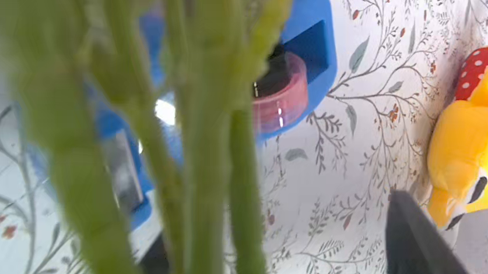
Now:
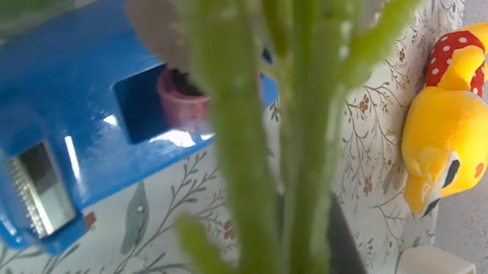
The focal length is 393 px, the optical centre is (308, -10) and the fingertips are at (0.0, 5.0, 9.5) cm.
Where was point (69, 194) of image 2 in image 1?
[138, 177]
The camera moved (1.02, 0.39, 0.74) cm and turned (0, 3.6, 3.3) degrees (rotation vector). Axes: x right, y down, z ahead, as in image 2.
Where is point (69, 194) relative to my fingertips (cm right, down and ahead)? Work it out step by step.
In image 1: (138, 177)
Lens distortion: small
Without the rotation = (138, 177) rotated by (0, -3.6, -3.3) degrees = (119, 193)
Parallax in x = 119 - 69 = 50 px
Pixels from centre = 119 - 308 = -189 px
Depth = (focal length · move right - pixels from centre · move ahead) / parallax = (393 · 1.02 - (-189) · 0.74) / 50 = (400.86 - (-139.86)) / 50 = 540.72 / 50 = 10.8 cm
Right of the camera ≈ -6.6 cm
Down from the camera ≈ 5.3 cm
From the fingertips = (right, down, depth) - fingertips = (-6.6, 5.3, 10.8) - (0.0, 5.0, 9.5) = (-6.6, 0.3, 1.3) cm
If I closed now, would that point be between the fingertips? no
